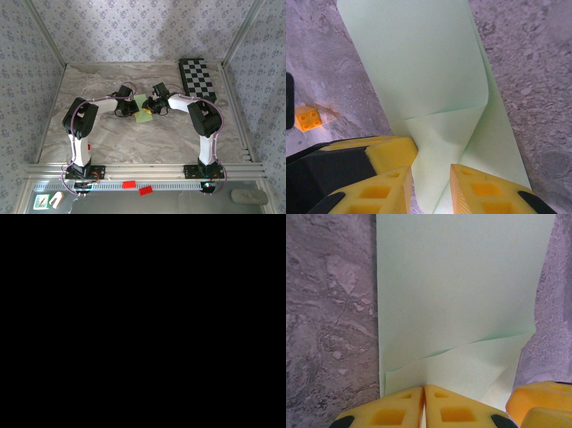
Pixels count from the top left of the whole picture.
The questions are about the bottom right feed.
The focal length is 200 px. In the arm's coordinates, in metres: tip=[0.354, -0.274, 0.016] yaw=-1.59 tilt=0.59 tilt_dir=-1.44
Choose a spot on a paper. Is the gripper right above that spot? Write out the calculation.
Paper: at (456, 276)
Spot straight below the gripper: (421, 396)
Gap right in the picture ≈ 0.016 m
Gap up in the picture ≈ 0.054 m
Picture right, in the arm's axes = (cos(yaw), sin(yaw)) = (cos(-1.59), sin(-1.59)) = (-0.019, -1.000)
Picture up, in the arm's axes = (-sin(yaw), cos(yaw)) = (1.000, -0.019)
Move = gap right × picture right + gap up × picture up = 0.016 × (-0.019, -1.000) + 0.054 × (1.000, -0.019) = (0.054, -0.017) m
Target = tip + move = (0.354, -0.274) + (0.054, -0.017) = (0.408, -0.291) m
Distance to move = √(0.054² + (-0.017)²) = 0.057 m
Lined up (within 0.02 m)? 0.057 ≥ 0.02, so no
